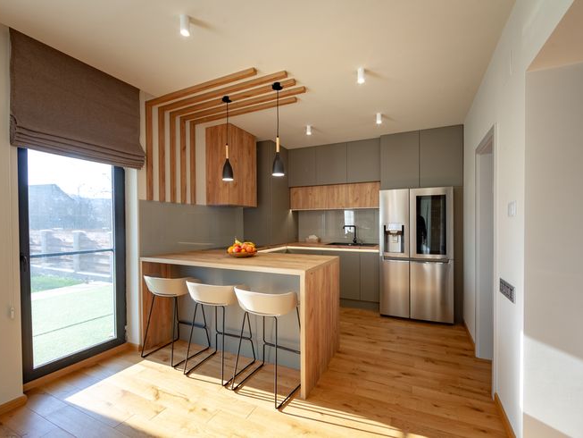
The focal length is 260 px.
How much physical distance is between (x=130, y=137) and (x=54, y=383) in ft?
7.37

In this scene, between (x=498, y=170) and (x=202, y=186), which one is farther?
(x=202, y=186)

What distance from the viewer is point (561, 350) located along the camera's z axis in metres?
1.30

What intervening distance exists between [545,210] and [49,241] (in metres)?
3.51

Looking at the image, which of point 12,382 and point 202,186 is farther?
point 202,186

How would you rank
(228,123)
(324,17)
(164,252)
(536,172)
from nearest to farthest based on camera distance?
1. (536,172)
2. (324,17)
3. (164,252)
4. (228,123)

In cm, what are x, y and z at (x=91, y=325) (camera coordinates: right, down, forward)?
(-194, 104, 265)

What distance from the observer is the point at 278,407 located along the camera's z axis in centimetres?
190

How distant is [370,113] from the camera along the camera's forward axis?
124 inches

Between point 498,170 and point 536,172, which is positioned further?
point 498,170

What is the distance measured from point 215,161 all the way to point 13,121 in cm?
193

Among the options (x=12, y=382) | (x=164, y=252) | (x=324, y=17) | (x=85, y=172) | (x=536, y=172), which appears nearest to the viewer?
(x=536, y=172)

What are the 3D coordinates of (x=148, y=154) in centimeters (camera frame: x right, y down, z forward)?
(-152, -69, 289)

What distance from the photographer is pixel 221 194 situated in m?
3.62

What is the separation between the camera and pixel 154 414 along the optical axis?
189 centimetres

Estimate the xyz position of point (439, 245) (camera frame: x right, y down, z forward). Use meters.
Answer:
(1.94, 0.34, 3.36)

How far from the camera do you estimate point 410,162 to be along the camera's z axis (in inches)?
148

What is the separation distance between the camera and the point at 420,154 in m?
3.69

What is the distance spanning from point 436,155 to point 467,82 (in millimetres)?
1307

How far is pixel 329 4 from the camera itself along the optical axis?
155 cm

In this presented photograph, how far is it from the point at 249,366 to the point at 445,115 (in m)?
3.57

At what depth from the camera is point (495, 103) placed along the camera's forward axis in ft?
6.31

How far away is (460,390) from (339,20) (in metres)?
2.85
